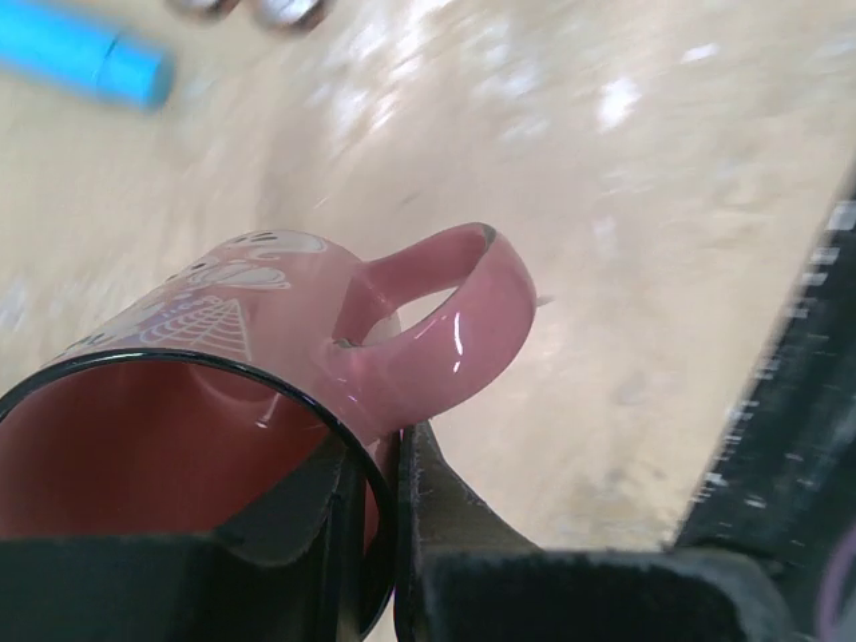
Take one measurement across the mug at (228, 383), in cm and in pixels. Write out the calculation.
True size ≈ 8.7 cm
Edges: (22, 383), (488, 383)
Size in pixels = 488 - 22 = 466 px
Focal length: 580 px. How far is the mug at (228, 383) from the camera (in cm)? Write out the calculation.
Depth = focal length × true size / size in pixels = 580 × 8.7 / 466 = 10.8 cm
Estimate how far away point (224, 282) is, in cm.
13.5
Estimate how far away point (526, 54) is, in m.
0.28
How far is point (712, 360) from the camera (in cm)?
33.3
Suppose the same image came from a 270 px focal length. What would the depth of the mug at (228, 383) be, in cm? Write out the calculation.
Depth = focal length × true size / size in pixels = 270 × 8.7 / 466 = 5.0 cm
